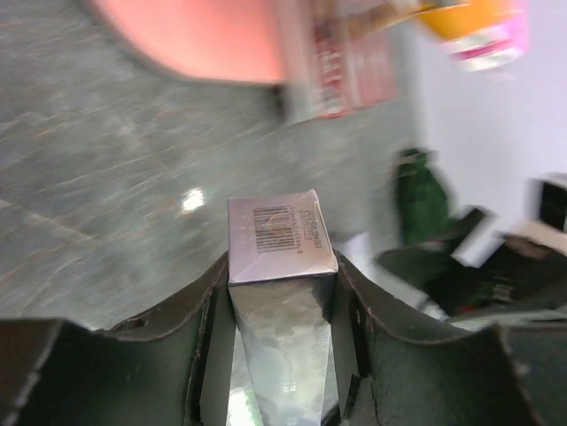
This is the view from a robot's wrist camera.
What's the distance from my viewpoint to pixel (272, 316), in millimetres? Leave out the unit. 125
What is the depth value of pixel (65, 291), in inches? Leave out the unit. 8.8
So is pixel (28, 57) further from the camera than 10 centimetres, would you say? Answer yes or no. Yes.
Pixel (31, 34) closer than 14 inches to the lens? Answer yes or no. Yes.
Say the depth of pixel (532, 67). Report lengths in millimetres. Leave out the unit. 646
